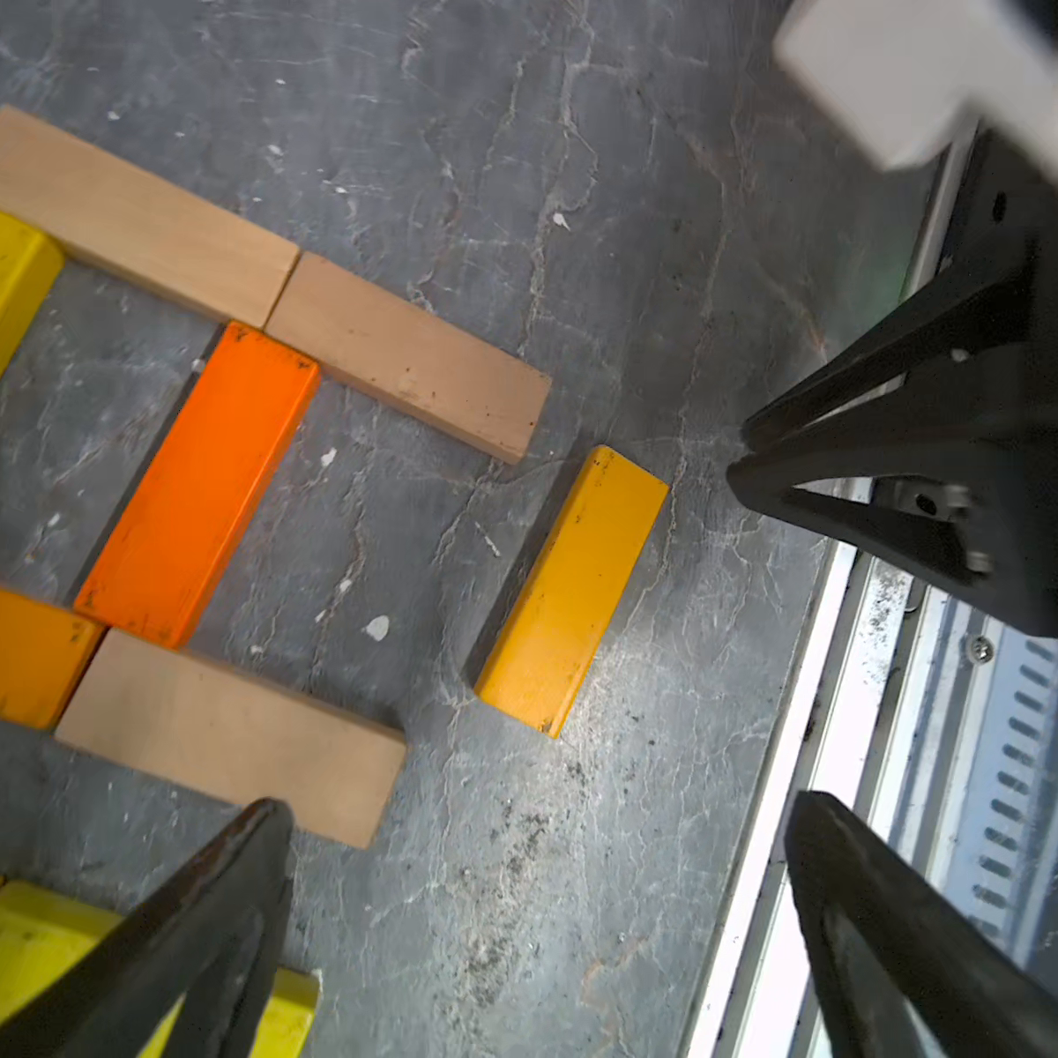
The estimated depth of the tan bar at (231, 733) from the camera is 16.7 centimeters.
The camera sees the bright orange bar at (197, 485) at a depth of 17.3 centimeters.
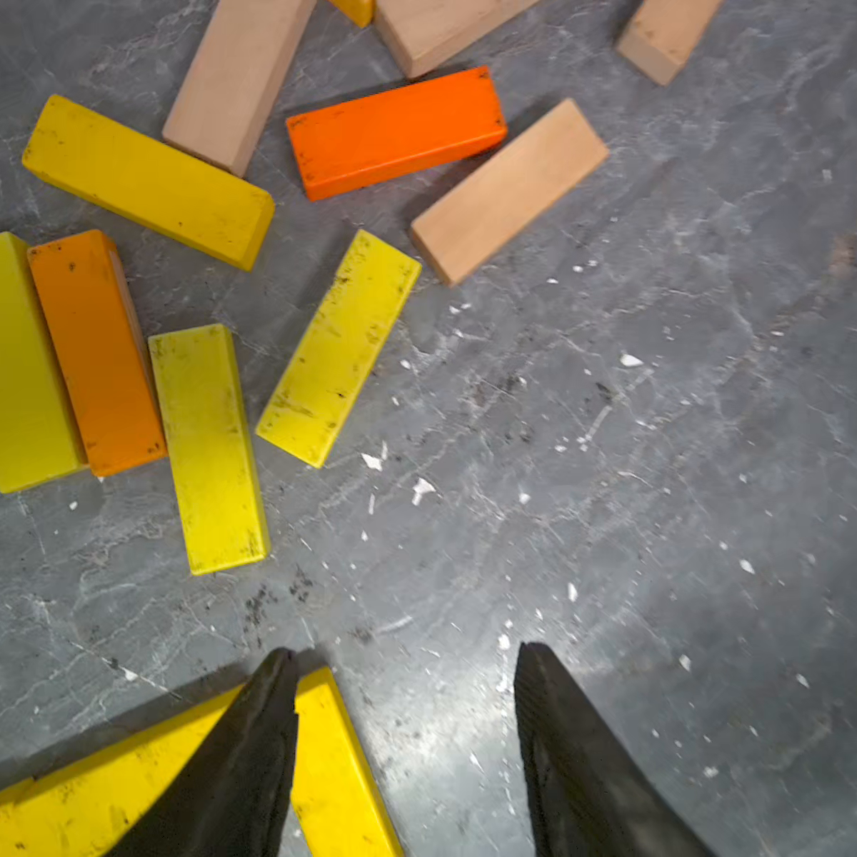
The estimated depth of the loose blocks at (206, 445) from the camera is 18.8 centimeters.
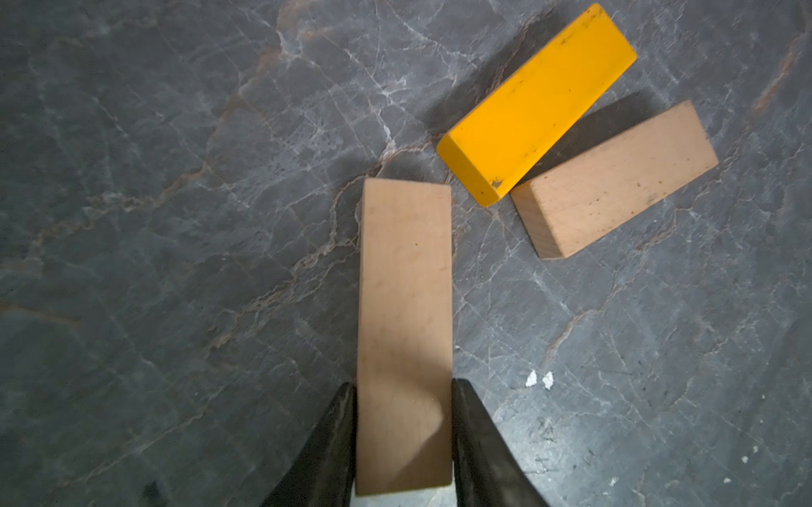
The estimated depth of the tan building block at (404, 334) from the camera is 8.4 centimeters.
